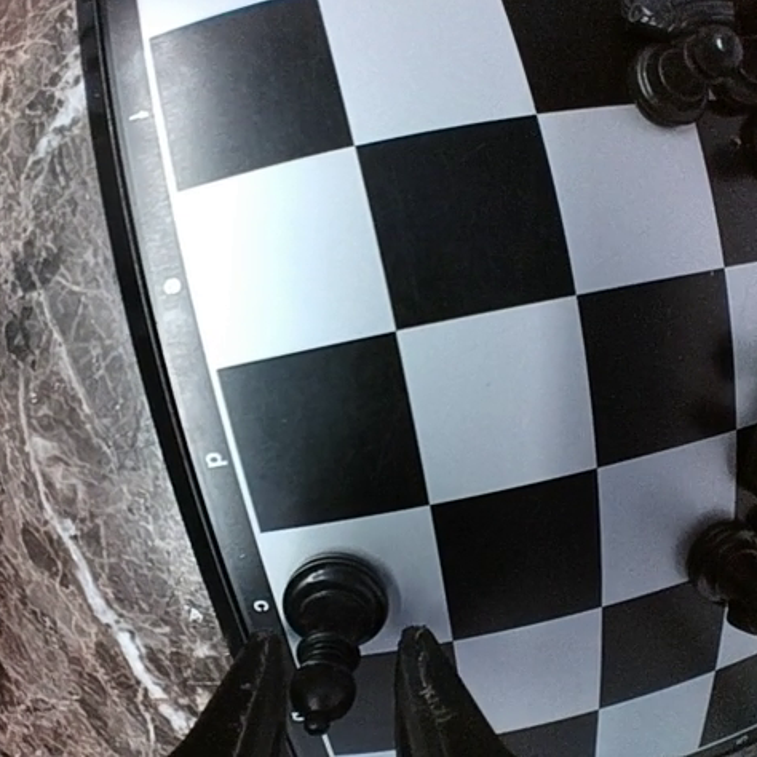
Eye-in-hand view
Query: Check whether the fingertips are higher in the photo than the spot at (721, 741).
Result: Yes
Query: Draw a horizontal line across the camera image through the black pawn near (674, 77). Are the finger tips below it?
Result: Yes
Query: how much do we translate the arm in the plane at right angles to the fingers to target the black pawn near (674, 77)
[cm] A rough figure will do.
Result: Right: 5 centimeters, up: 10 centimeters
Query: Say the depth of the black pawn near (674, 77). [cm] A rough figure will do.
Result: Approx. 7 centimeters
